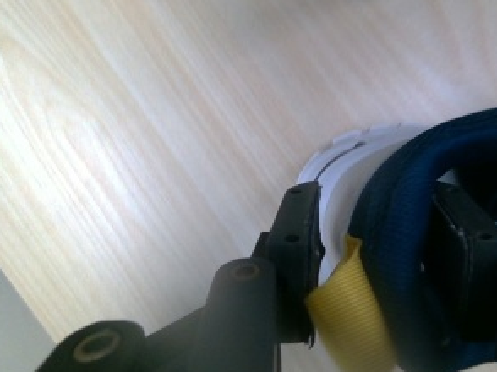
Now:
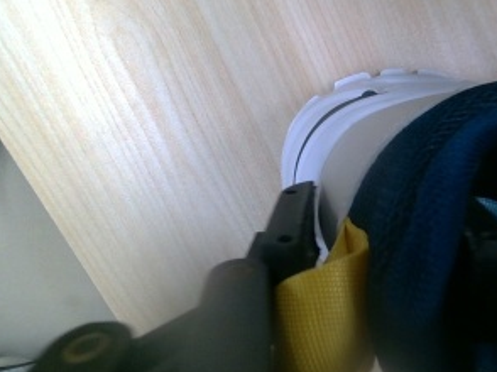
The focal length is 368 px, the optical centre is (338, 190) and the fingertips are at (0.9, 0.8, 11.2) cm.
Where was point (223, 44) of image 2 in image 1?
[154, 119]
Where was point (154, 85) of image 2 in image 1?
[101, 161]
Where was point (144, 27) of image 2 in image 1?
[89, 117]
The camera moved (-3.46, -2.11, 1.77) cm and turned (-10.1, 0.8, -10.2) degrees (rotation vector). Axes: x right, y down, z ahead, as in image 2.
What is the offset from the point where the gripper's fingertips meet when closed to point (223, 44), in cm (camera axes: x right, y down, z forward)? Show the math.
In image 1: (154, 119)
Lens distortion: small
With the camera's turn undone = (154, 119) rotated by (10.1, -0.8, 10.2) degrees = (159, 13)
Parallax in x = 159 - 223 = -64 px
Pixels from centre = 159 - 338 = -179 px
Depth = (focal length · move right - pixels from centre · move ahead) / parallax = (368 · (-3.46) - (-179) · 1.77) / (-64) = (-1273.28 - (-316.83)) / (-64) = -956.45 / (-64) = 14.9 cm
Right of the camera = (x - centre x) · depth / focal length = (223 - 338) · 14.9 / 368 = -4.7 cm
Down from the camera = (y - centre y) · depth / focal length = (44 - 190) · 14.9 / 368 = -5.9 cm
Offset = (right, down, depth) - fingertips = (-4.7, -5.9, 14.9) - (0.9, 0.8, 11.2) = (-5.6, -6.7, 3.7) cm
Between the fingers? no
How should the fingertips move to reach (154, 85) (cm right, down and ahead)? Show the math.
In image 1: (101, 161)
Lens distortion: small
With the camera's turn undone = (101, 161) rotated by (10.1, -0.8, 10.2) degrees = (99, 49)
Parallax in x = 99 - 154 = -55 px
Pixels from centre = 99 - 338 = -239 px
Depth = (focal length · move right - pixels from centre · move ahead) / parallax = (368 · (-3.46) - (-239) · 1.77) / (-55) = (-1273.28 - (-423.03)) / (-55) = -850.25 / (-55) = 15.5 cm
Right of the camera = (x - centre x) · depth / focal length = (154 - 338) · 15.5 / 368 = -7.8 cm
Down from the camera = (y - centre y) · depth / focal length = (85 - 190) · 15.5 / 368 = -4.4 cm
Offset = (right, down, depth) - fingertips = (-7.8, -4.4, 15.5) - (0.9, 0.8, 11.2) = (-8.7, -5.2, 4.3) cm
Between the fingers? no
